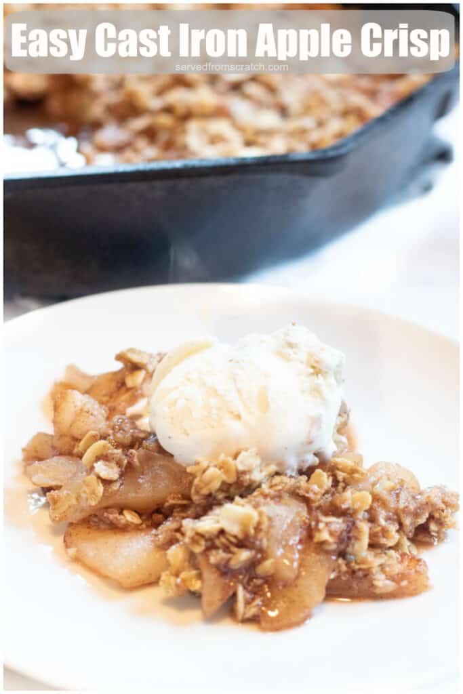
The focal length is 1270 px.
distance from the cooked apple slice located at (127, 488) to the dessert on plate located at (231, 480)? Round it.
about 3 cm
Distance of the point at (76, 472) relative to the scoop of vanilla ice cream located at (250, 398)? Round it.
about 6 cm
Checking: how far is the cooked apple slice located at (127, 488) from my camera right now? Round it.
about 38 cm
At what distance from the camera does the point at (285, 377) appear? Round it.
about 39 cm
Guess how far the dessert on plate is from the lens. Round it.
about 37 cm
